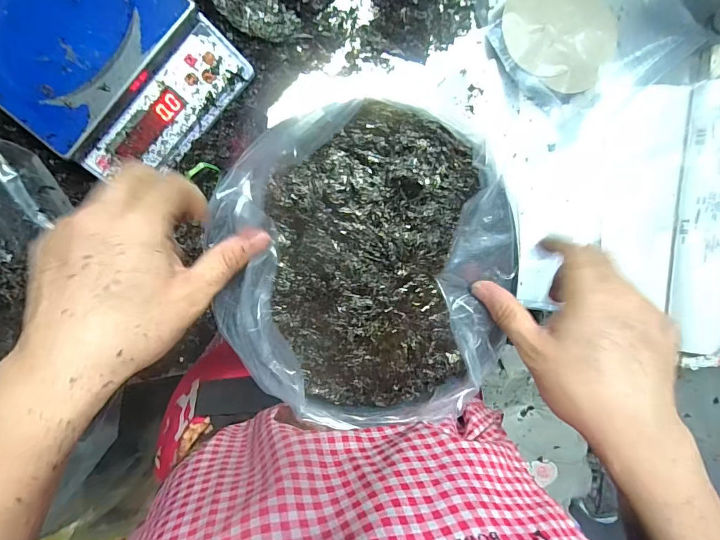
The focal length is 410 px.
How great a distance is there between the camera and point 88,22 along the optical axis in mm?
529

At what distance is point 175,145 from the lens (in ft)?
2.031

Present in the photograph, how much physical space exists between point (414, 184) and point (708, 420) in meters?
1.238

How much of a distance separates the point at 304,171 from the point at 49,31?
493 millimetres

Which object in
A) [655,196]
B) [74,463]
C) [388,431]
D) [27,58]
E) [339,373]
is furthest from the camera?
[655,196]

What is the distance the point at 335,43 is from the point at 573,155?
463 mm

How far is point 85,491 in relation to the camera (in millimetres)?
618

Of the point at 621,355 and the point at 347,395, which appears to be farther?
the point at 347,395

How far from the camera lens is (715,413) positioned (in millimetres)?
1024

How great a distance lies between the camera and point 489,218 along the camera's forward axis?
0.279 metres

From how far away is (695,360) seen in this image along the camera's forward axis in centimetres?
83.0

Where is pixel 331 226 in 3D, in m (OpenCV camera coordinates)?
(-0.020, -0.029, 0.277)

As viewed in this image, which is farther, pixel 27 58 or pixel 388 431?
pixel 27 58

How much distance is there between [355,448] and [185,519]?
0.100 meters

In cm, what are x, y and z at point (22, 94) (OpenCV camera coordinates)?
(-43.9, -22.8, 53.5)

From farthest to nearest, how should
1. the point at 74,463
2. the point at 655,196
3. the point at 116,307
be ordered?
the point at 655,196 > the point at 74,463 > the point at 116,307

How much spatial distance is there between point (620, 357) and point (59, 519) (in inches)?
30.57

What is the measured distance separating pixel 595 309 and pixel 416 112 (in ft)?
0.539

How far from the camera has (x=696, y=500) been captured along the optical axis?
225 mm

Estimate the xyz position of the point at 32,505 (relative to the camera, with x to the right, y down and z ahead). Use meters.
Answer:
(-0.166, 0.120, 0.201)

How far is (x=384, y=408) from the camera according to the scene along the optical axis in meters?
0.302

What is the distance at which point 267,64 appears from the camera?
0.654 metres
